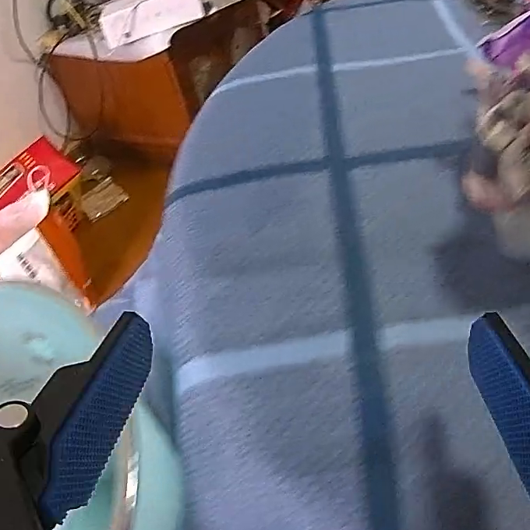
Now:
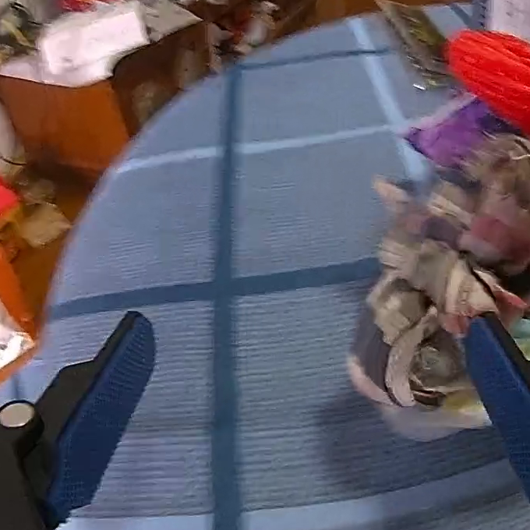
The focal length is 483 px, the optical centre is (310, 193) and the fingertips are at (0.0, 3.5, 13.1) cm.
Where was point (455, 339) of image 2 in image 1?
out of view
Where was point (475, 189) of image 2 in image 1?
out of view
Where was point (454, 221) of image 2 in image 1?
out of view
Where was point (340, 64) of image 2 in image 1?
[410, 6]
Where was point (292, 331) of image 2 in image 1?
[401, 190]
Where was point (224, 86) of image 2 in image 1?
[312, 22]
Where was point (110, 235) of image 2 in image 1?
[224, 132]
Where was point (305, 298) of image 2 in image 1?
[407, 168]
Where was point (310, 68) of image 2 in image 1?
[385, 9]
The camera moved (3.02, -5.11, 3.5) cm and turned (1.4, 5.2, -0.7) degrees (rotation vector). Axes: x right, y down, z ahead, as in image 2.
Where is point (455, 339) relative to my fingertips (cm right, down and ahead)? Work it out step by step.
Same point in image 1: out of view, so can't triangulate
Depth by eye ≈ 12.3 cm
Right of the camera ≈ 3.9 cm
Down from the camera ≈ 4.0 cm
From the fingertips = (right, down, depth) - fingertips = (3.9, 4.0, 12.3) - (0.0, 3.5, 13.1) = (3.9, 0.5, -0.8) cm
Between the fingers? maybe
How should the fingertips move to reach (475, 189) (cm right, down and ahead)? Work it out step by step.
Same point in image 1: out of view, so can't triangulate
Depth by eye ≈ 14.4 cm
Right of the camera ≈ 5.1 cm
Down from the camera ≈ -0.1 cm
From the fingertips = (right, down, depth) - fingertips = (5.1, -0.1, 14.4) - (0.0, 3.5, 13.1) = (5.1, -3.6, 1.3) cm
Between the fingers? no
